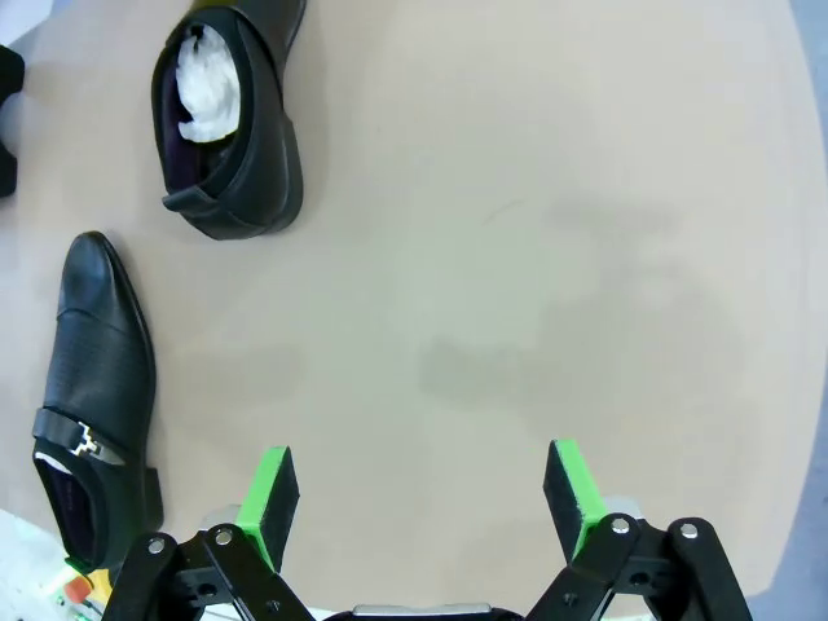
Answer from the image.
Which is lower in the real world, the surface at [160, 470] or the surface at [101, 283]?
The surface at [160, 470]

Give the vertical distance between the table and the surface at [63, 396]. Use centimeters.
7 centimetres

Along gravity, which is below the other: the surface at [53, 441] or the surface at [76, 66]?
The surface at [76, 66]

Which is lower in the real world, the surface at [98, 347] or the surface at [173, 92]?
The surface at [98, 347]

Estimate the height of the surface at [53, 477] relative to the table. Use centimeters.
9 centimetres

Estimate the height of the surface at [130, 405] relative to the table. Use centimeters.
3 centimetres

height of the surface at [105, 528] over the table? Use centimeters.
8 centimetres

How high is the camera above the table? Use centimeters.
29 centimetres

